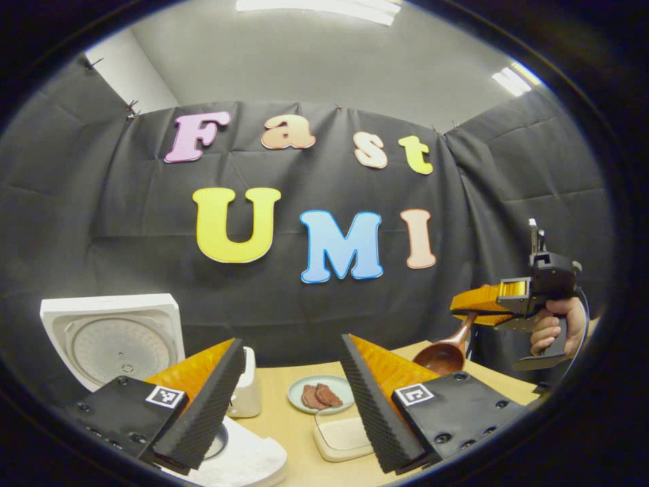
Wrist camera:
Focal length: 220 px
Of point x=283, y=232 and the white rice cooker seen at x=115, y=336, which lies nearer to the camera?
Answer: The white rice cooker seen at x=115, y=336
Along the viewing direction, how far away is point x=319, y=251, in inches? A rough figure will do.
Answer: Around 35 inches
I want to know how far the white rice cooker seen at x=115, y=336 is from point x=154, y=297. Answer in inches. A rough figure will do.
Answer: Around 4 inches
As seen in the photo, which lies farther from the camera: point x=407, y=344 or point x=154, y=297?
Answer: Point x=407, y=344
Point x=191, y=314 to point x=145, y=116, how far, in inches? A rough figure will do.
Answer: Around 50 inches
